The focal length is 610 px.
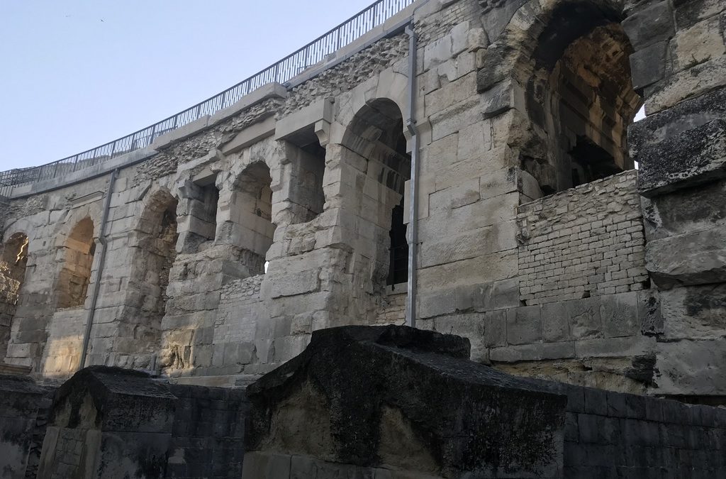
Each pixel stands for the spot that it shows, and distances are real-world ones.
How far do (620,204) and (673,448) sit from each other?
9.56ft

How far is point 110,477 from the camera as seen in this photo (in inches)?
181

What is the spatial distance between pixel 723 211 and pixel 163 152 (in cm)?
1141

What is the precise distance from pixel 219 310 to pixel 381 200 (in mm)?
3374

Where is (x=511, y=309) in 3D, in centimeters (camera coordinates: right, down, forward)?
(162, 76, 665)

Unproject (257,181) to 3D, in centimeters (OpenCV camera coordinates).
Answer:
(-204, -113, 1187)

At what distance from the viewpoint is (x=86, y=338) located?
1301cm

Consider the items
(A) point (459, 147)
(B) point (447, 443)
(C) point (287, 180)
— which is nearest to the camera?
(B) point (447, 443)

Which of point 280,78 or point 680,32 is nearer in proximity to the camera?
point 680,32

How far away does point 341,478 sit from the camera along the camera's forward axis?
8.71 ft

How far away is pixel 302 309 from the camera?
907 centimetres

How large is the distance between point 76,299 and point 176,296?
5233mm

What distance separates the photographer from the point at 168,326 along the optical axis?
11.4 meters

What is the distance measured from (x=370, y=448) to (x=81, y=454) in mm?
3305

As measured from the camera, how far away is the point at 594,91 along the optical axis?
8945mm

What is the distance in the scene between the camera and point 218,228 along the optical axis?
11.5 m

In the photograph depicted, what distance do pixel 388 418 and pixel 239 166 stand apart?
31.6ft

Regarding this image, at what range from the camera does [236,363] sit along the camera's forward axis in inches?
385

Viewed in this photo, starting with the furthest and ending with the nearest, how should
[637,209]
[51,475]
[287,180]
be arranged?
[287,180] > [637,209] > [51,475]

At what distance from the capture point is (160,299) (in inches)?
531

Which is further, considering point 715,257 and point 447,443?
point 715,257

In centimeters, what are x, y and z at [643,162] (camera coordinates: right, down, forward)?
(263, -72, 573)

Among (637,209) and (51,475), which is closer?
(51,475)
